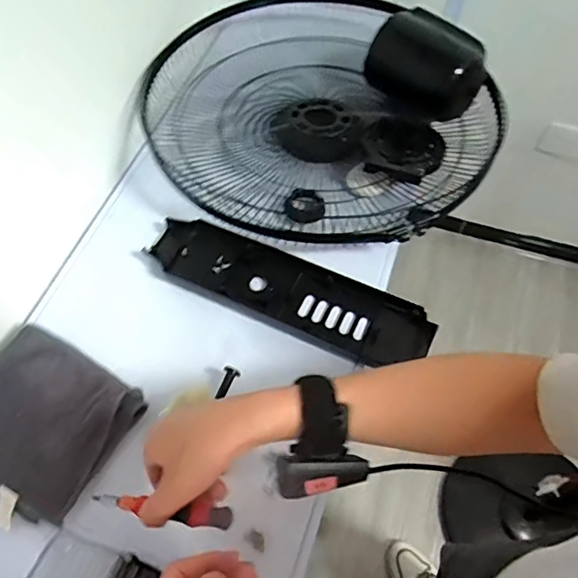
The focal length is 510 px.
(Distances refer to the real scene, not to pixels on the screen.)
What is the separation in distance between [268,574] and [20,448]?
0.422 metres

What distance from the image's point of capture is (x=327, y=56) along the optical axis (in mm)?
826

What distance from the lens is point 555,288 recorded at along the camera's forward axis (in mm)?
1746

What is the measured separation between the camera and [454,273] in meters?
1.778

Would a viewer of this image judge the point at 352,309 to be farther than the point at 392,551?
No

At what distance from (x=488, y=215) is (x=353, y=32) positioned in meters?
1.017

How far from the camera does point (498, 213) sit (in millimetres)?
1632

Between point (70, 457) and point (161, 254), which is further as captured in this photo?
point (161, 254)

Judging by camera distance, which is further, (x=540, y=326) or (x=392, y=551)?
(x=540, y=326)

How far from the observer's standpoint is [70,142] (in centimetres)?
111.7

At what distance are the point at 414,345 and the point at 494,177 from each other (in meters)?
1.118

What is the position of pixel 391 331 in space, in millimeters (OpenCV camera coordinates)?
(119, 49, 597)

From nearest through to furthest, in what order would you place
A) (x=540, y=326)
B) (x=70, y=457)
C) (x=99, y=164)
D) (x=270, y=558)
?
(x=70, y=457), (x=270, y=558), (x=99, y=164), (x=540, y=326)

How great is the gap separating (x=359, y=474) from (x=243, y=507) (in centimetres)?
43.6

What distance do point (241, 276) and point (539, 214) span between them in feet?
4.175

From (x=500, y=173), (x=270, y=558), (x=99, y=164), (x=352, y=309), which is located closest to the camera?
(x=352, y=309)

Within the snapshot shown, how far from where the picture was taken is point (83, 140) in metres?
1.124

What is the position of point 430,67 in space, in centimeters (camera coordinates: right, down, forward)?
(19.1, -29.9, 69.3)

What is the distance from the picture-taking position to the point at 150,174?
28.75 inches

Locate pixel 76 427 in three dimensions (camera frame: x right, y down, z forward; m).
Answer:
(-0.214, 0.140, 0.517)

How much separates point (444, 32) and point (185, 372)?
0.558 meters

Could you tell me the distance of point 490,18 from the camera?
900 millimetres

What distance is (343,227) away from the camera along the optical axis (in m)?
0.632
